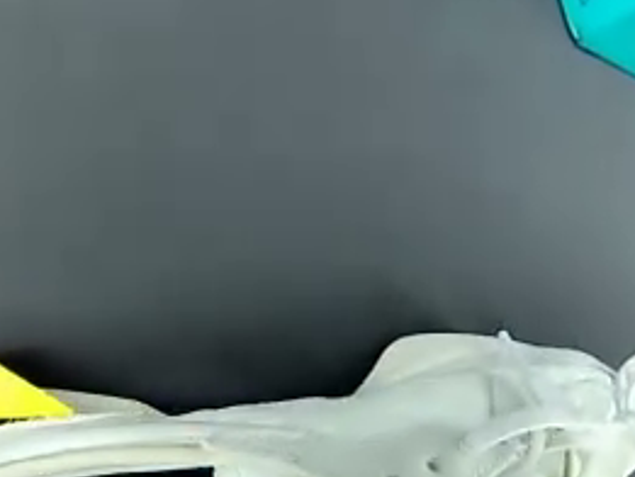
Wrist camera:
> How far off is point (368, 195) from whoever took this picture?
About 22.2 cm
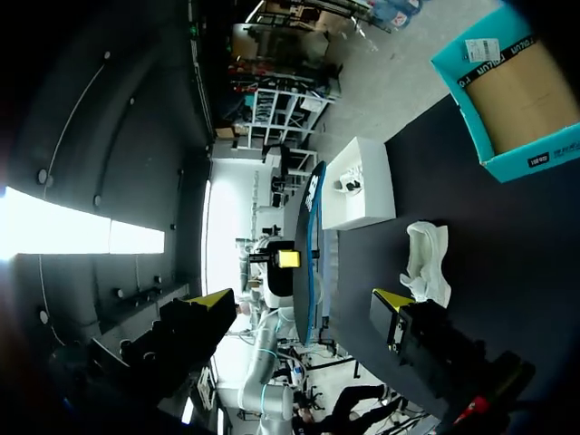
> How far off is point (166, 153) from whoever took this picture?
About 317.3 cm
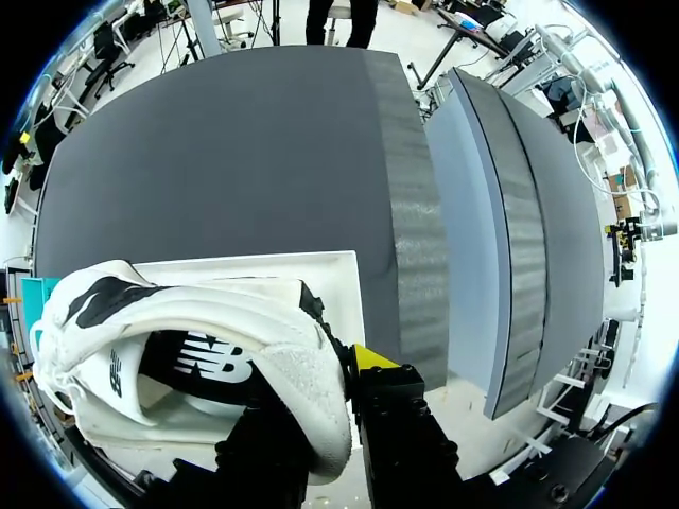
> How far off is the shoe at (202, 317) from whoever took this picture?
About 6.8 cm
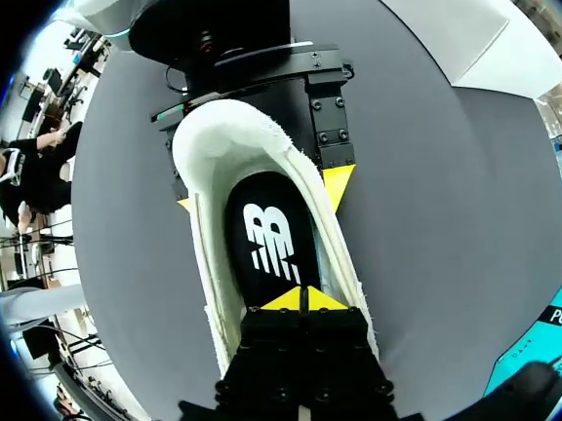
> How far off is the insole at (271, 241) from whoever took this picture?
About 13.4 cm
